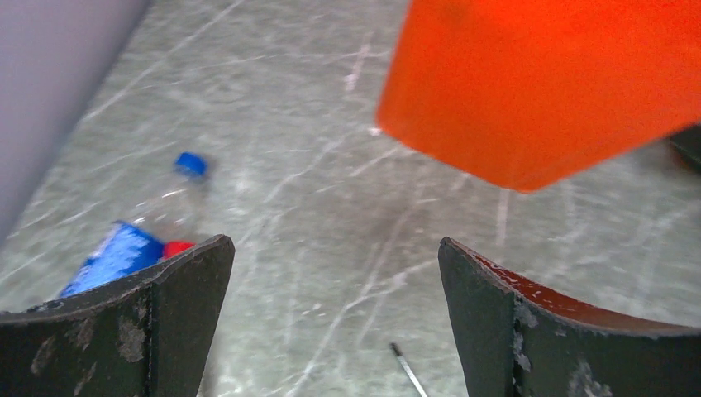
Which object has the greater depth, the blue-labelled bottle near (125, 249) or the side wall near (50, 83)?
The side wall

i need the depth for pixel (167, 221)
37.6cm

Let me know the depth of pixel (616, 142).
30.4cm

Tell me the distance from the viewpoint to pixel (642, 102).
25.7cm

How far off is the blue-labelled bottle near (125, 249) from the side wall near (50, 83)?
21.2cm

